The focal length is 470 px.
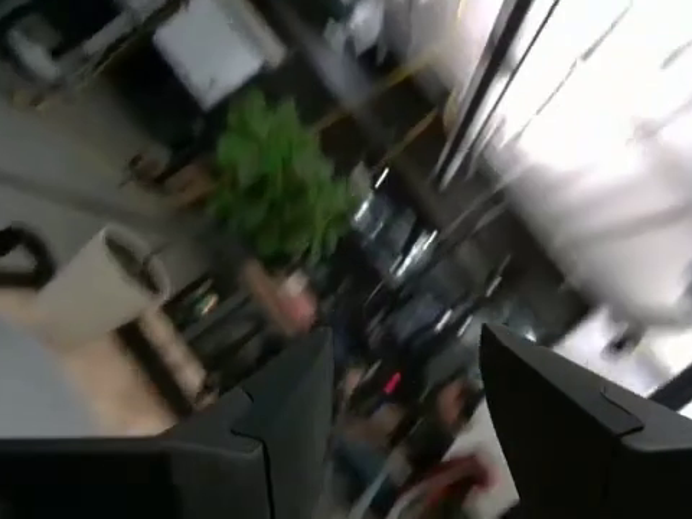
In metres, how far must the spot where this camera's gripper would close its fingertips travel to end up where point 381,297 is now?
4.140

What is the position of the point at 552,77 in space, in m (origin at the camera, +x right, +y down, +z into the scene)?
(1.239, -1.092, 2.751)

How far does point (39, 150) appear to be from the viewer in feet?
10.851

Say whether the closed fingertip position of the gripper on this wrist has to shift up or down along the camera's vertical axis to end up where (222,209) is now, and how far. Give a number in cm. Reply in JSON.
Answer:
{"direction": "up", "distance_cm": 8.8}

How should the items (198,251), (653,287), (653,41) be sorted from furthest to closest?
1. (198,251)
2. (653,287)
3. (653,41)

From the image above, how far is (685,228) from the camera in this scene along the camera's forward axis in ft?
9.399

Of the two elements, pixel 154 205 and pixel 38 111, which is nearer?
pixel 38 111

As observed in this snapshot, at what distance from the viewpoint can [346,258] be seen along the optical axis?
173.52 inches

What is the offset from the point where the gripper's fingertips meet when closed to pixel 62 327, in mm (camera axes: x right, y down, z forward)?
(-404, 74, 542)

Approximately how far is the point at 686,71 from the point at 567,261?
2790mm

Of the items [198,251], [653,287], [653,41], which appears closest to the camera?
[653,41]

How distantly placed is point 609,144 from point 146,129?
446.6 cm

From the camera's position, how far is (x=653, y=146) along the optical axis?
2.499m

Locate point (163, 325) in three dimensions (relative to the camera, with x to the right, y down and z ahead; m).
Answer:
(-0.370, 0.134, 0.956)

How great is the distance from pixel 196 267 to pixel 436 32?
2941mm

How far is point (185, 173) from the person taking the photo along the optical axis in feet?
16.578

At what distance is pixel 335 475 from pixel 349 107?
3.514 meters

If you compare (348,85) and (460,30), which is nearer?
(460,30)

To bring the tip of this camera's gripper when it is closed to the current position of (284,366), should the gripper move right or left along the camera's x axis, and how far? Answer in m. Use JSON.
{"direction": "left", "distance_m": 0.025}

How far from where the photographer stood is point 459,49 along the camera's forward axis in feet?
13.141

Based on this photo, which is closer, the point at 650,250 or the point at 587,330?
the point at 650,250

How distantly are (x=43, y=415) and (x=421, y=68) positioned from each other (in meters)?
4.783

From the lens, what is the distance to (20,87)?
3.799 m

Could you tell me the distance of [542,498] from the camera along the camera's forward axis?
76 millimetres

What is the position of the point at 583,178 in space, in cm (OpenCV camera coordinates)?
(169.6, -58.2, 327.4)

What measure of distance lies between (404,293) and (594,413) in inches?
166.95

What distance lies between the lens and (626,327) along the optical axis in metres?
4.594
